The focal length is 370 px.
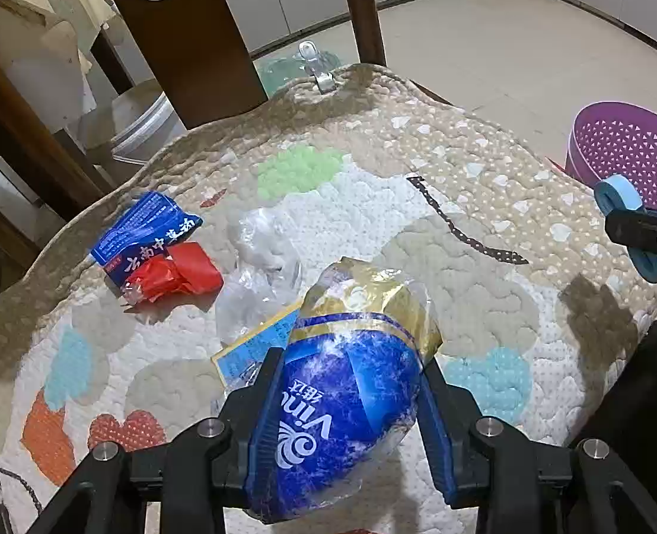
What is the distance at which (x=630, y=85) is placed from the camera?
90.0 cm

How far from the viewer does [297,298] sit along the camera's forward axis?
0.267 meters

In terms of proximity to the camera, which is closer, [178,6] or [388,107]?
[178,6]

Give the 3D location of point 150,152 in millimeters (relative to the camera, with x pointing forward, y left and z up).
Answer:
(786, 438, 275)

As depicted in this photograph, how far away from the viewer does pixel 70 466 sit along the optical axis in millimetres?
234

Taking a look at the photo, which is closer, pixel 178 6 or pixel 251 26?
pixel 178 6

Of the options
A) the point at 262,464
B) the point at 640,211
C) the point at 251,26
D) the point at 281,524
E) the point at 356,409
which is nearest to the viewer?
the point at 262,464

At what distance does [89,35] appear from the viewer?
538mm

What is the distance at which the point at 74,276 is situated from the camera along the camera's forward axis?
1.122ft

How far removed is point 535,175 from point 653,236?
154 millimetres

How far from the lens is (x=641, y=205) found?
14.2 centimetres

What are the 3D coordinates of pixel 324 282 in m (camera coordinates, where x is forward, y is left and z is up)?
(0.125, 0.002, -0.005)

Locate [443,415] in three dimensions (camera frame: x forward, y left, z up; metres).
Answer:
(0.080, -0.027, -0.036)

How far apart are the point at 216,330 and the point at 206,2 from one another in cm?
29.5

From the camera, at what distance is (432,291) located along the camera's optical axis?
244 millimetres

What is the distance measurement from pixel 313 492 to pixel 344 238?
0.216m

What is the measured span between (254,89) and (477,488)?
0.392 m

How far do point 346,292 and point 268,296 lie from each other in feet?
0.471

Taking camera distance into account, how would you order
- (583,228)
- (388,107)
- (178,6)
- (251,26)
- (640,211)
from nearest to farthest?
(640,211)
(583,228)
(178,6)
(388,107)
(251,26)

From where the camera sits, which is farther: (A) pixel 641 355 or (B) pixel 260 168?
(B) pixel 260 168

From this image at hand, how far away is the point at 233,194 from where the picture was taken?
13.89 inches

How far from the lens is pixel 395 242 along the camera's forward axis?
0.893 feet

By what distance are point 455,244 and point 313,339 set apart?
0.182m
